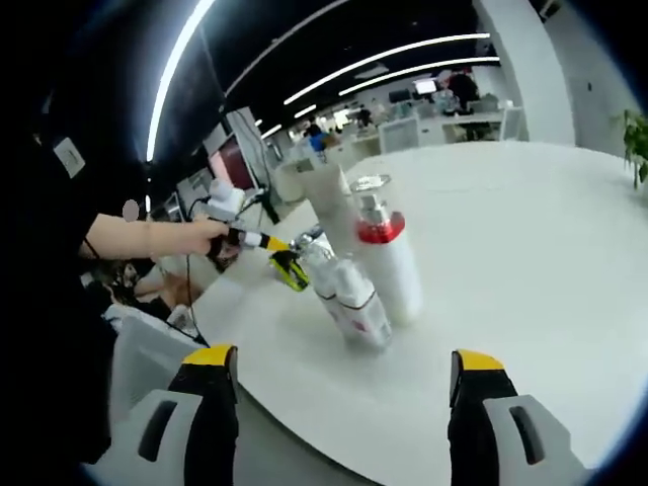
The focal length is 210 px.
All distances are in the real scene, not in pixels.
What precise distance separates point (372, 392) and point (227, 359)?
0.160m

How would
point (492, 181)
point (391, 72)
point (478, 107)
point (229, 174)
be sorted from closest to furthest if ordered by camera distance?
point (492, 181) → point (229, 174) → point (478, 107) → point (391, 72)

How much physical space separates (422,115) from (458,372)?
15.228ft

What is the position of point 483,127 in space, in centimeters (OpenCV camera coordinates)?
(185.1, -158.0, 188.4)

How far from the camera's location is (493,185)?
0.407m

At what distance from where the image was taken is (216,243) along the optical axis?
1.259ft

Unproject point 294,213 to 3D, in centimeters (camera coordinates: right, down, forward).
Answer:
(-16.1, -14.6, 78.6)

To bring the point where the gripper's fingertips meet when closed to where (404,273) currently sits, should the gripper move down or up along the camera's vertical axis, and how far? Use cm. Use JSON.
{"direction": "up", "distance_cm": 3.5}

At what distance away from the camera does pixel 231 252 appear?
42.1 centimetres

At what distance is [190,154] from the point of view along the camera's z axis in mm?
728

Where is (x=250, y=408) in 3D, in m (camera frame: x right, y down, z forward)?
(-0.122, 0.222, 0.225)

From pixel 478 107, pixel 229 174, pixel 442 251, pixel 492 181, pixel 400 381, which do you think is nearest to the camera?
pixel 400 381

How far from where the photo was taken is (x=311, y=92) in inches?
159.25

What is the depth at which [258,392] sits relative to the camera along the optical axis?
22.2 cm

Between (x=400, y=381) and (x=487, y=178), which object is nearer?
(x=400, y=381)

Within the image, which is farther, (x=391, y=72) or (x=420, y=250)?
(x=391, y=72)

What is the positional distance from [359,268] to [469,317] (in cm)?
14.7

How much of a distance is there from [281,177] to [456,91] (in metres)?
3.746

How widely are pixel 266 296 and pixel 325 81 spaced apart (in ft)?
17.523

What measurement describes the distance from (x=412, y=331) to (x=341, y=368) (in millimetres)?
92

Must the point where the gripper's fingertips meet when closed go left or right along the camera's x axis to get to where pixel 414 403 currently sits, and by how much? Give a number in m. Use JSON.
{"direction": "right", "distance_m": 0.062}

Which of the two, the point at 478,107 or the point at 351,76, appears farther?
the point at 351,76

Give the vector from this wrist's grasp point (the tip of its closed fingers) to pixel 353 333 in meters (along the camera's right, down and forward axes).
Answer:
(0.007, 0.035, 0.097)

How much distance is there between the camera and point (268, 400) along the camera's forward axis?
0.684ft

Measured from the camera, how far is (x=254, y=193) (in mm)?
709

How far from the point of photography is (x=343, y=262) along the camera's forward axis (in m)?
0.177

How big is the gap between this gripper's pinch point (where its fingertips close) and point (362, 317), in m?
0.062
